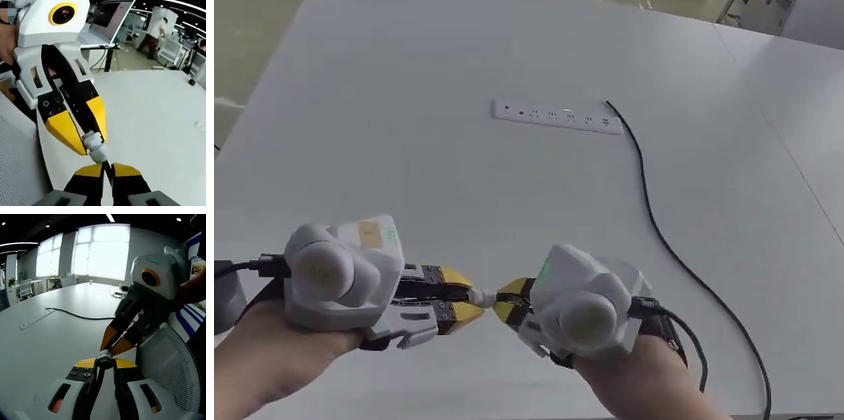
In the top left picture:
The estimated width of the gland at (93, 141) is 17 mm.
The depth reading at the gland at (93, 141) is 110 mm.
